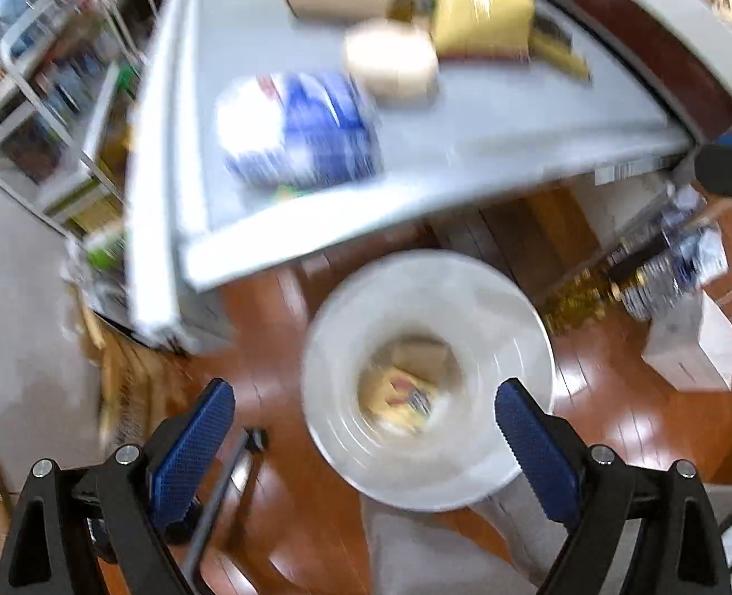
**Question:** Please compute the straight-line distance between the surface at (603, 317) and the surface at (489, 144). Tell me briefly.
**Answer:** About 97.8 centimetres, straight-line.

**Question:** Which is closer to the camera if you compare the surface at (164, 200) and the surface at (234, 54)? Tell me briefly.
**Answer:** That's the surface at (164, 200).

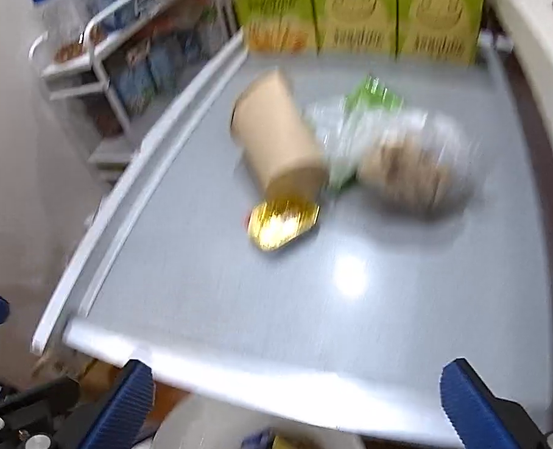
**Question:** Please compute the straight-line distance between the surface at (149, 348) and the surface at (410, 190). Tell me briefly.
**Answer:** About 21.4 centimetres, straight-line.

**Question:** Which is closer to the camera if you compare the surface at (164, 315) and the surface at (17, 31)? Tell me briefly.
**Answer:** That's the surface at (164, 315).

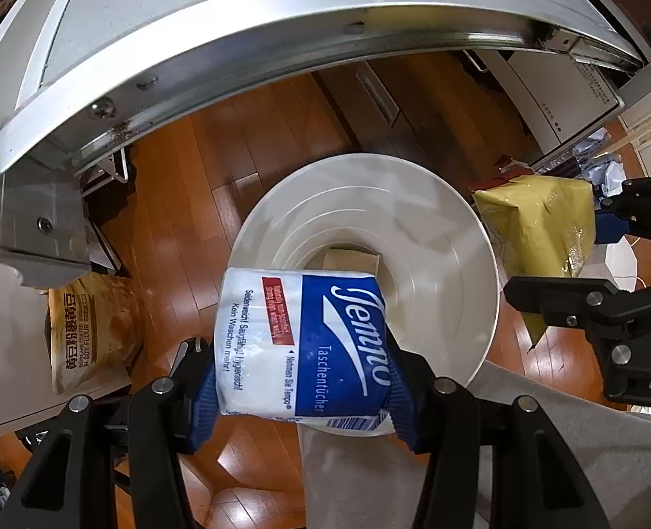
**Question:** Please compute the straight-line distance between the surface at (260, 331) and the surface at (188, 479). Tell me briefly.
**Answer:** About 93.5 centimetres, straight-line.

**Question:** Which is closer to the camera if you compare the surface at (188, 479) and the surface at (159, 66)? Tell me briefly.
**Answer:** That's the surface at (159, 66).

